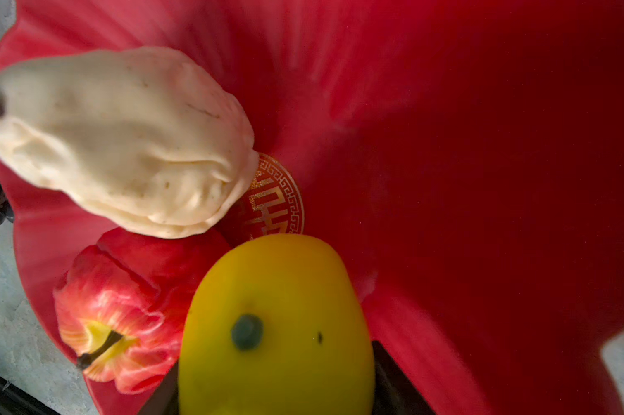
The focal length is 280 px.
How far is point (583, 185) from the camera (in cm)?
6.2
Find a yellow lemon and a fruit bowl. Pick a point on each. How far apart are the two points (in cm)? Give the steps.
Yellow lemon: pixel (276, 363), depth ≈ 6.3 cm
Fruit bowl: pixel (513, 102), depth ≈ 6.9 cm
Gap across the image ≈ 8.2 cm
Depth gap = 6.9 - 6.3 = 0.6 cm
Straight-line distance = √(gap across the image² + depth gap²) = √(8.2² + 0.6²) = 8.2 cm
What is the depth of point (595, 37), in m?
0.054
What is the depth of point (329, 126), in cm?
11.8
